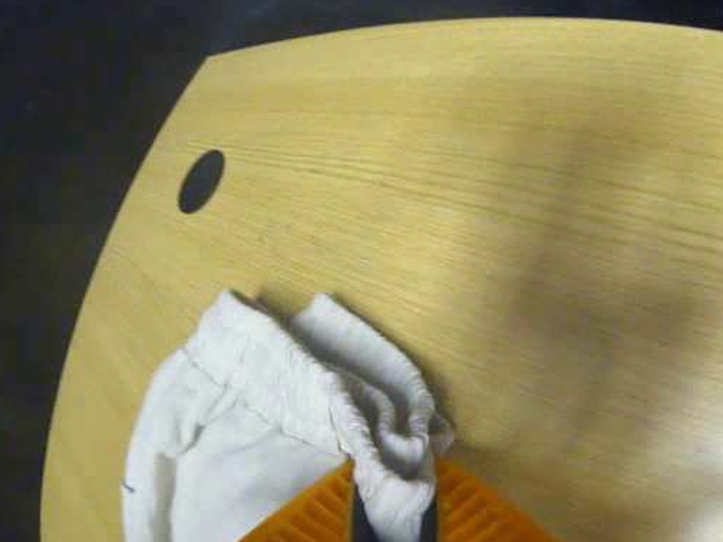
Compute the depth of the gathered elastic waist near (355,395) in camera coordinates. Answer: 15.3cm.
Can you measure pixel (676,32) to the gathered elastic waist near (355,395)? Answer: 24.4cm.
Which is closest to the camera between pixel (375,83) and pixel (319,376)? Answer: Pixel (319,376).
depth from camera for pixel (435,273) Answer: 19.1cm.
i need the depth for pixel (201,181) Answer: 33.5cm.
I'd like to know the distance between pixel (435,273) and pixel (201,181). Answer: 22.6cm.
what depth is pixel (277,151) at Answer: 29.2cm.
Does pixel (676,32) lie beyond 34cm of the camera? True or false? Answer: False.
